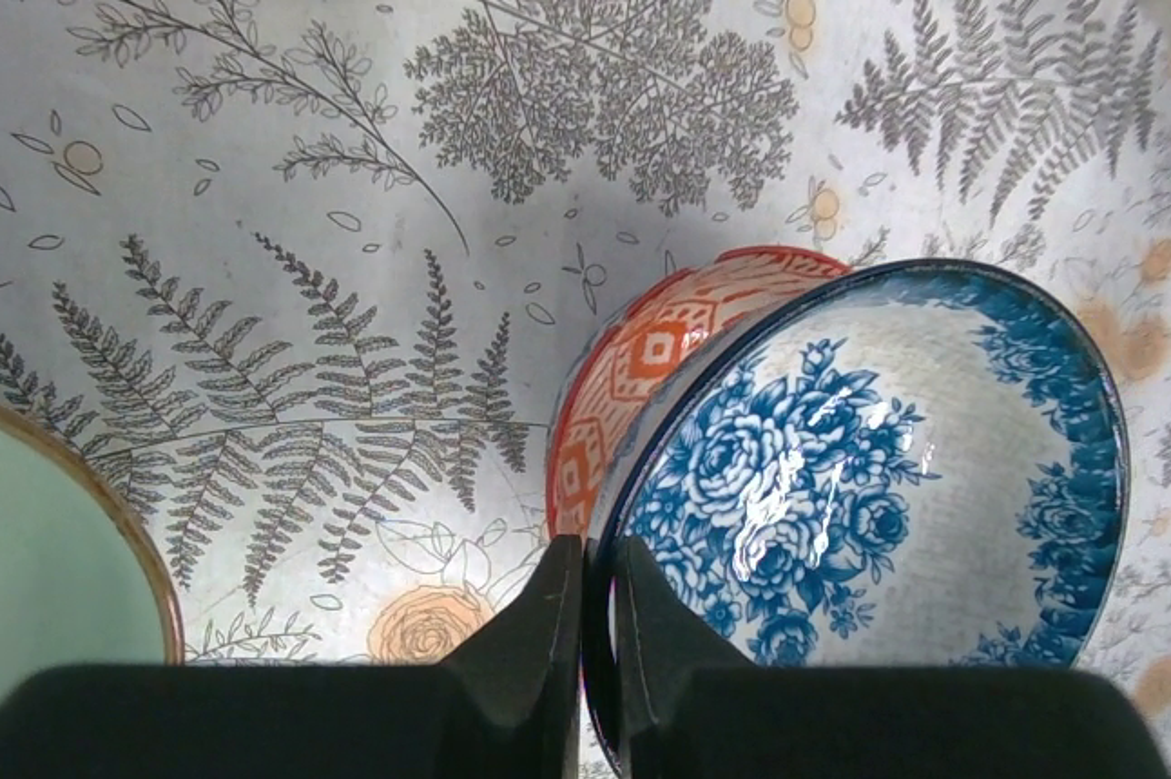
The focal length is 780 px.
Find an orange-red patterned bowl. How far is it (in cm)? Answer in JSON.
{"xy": [706, 298], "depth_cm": 17.8}
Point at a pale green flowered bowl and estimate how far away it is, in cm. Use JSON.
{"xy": [6, 580], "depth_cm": 18.5}
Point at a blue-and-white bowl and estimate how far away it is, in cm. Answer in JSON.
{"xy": [870, 462], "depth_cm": 18.0}
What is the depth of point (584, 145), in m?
0.224
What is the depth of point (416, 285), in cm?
21.6
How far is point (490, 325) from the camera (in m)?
0.227
